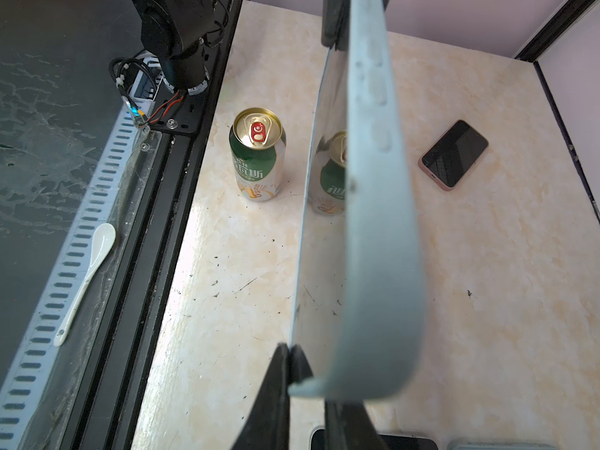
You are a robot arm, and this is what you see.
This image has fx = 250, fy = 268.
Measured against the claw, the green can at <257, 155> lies left.
